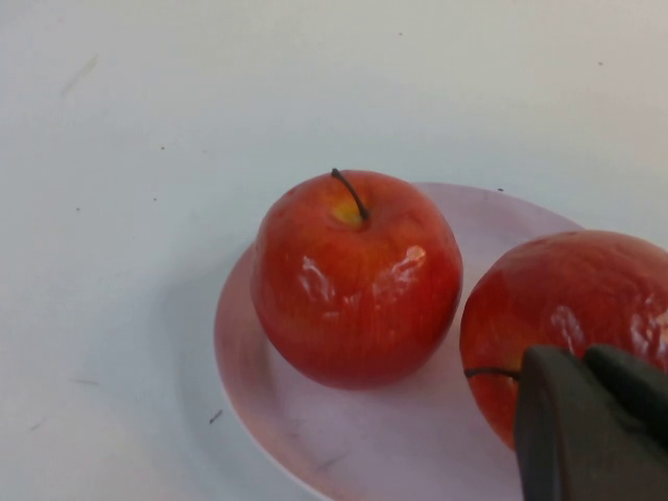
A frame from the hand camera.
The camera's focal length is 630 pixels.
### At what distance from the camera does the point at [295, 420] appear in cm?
23.8

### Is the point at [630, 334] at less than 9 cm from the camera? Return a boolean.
false

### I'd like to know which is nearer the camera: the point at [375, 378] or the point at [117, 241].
point at [375, 378]

